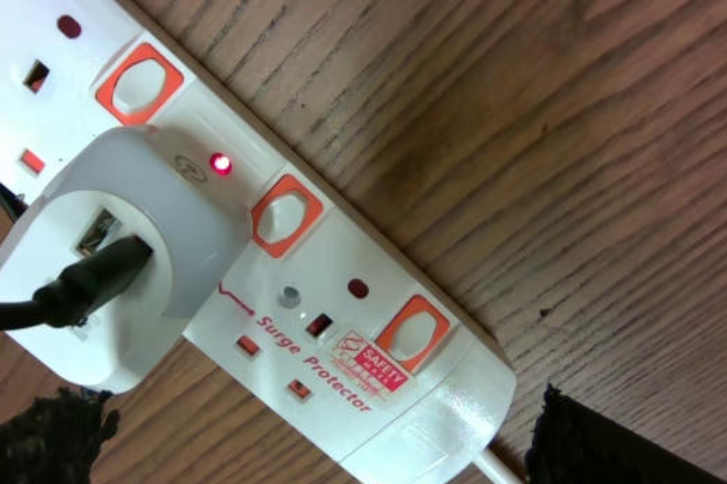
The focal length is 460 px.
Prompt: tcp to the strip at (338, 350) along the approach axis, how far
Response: Roughly 4 centimeters.

